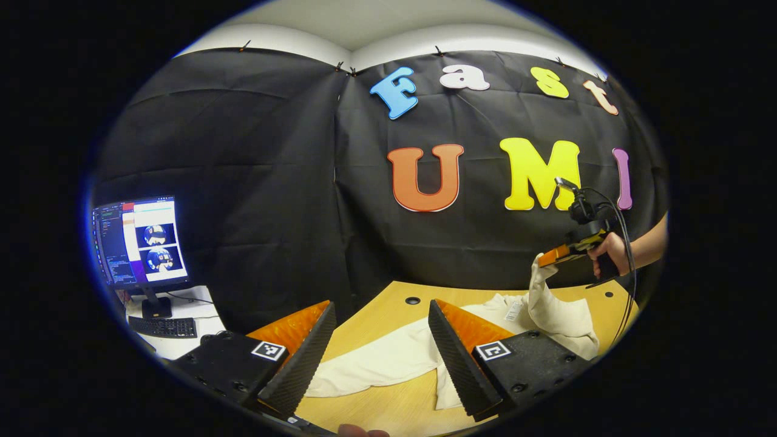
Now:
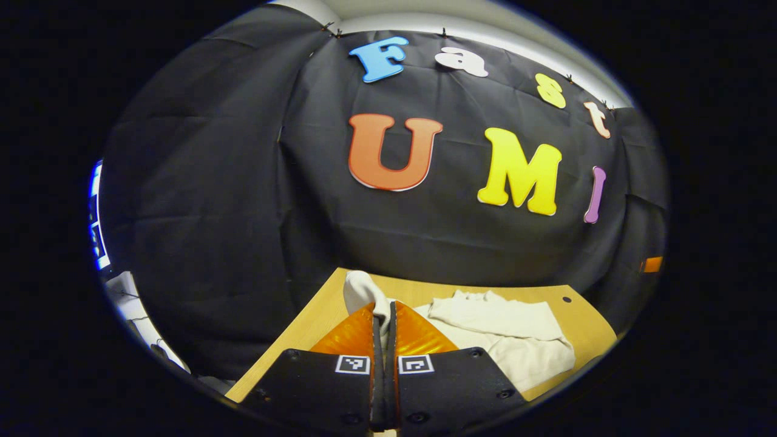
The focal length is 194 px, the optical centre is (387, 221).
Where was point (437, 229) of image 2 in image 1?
[475, 240]
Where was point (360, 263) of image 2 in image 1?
[412, 276]
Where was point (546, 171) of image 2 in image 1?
[567, 167]
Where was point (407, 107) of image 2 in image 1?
[430, 136]
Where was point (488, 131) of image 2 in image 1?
[502, 143]
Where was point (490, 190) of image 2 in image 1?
[515, 198]
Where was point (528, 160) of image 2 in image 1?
[546, 161]
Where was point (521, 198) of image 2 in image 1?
[547, 199]
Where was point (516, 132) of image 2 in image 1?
[528, 137]
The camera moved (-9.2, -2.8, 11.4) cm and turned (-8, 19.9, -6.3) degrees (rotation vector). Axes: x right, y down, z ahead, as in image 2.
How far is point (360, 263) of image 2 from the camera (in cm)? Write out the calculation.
Match in image 1: (412, 276)
Lens distortion: too large to triangulate
Depth ≈ 67.6 cm
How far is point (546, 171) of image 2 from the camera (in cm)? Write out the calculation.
Match in image 1: (567, 167)
Lens distortion: too large to triangulate
Depth ≈ 51.4 cm
